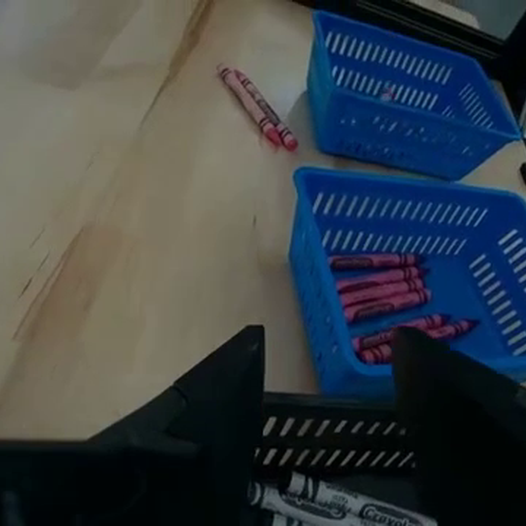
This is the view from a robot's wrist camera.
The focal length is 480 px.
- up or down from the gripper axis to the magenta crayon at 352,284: down
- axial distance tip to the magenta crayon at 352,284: 15.6 cm
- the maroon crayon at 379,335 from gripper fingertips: 15.4 cm
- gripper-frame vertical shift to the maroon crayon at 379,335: 6.7 cm down
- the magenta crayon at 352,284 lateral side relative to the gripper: right
